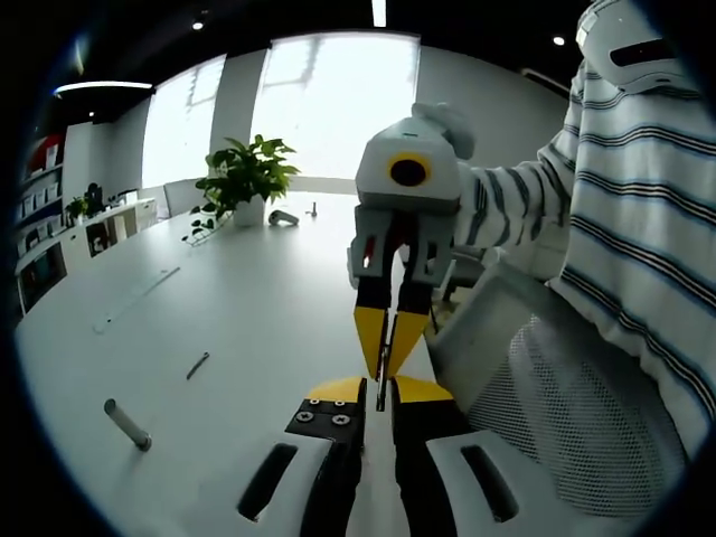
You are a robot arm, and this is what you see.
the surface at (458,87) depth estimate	1843 mm
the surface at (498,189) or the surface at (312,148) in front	the surface at (498,189)
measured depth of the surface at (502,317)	264 mm
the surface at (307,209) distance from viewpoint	1173 mm
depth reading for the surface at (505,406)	204 mm
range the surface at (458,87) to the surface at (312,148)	1720 mm
